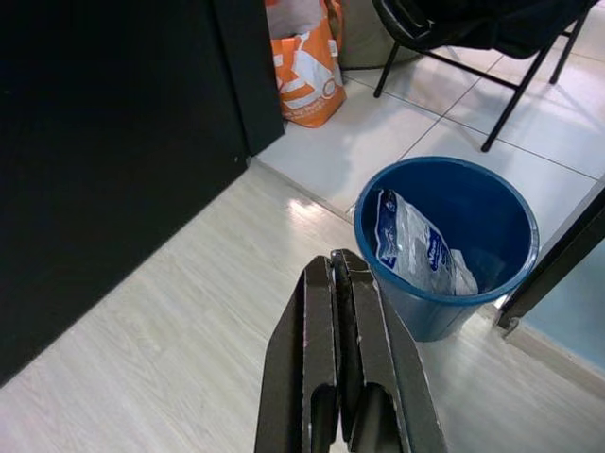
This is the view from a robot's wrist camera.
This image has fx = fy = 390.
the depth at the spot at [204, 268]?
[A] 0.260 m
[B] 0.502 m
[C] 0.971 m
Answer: C
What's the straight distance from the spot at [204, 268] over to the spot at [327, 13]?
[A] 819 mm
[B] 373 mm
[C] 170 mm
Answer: A
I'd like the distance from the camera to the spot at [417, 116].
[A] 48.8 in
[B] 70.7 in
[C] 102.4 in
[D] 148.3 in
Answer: A
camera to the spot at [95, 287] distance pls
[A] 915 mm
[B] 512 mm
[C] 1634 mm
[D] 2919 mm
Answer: A
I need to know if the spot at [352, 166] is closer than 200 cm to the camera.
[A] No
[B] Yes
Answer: B
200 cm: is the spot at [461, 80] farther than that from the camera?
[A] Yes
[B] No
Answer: B
